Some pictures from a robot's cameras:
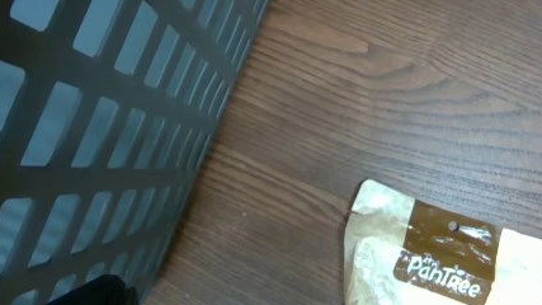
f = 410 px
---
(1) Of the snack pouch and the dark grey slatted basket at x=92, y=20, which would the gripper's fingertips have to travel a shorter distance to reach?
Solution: dark grey slatted basket
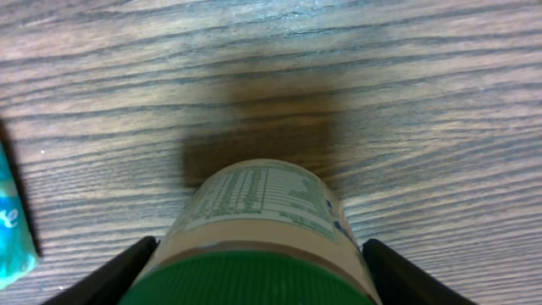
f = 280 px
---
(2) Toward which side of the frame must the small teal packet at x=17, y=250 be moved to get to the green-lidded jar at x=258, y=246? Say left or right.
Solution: right
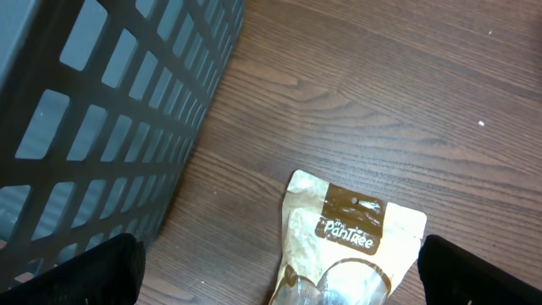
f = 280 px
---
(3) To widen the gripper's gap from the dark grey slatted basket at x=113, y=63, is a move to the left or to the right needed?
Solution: right
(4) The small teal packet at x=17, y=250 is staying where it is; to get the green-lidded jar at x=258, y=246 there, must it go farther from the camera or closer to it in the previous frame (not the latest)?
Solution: farther
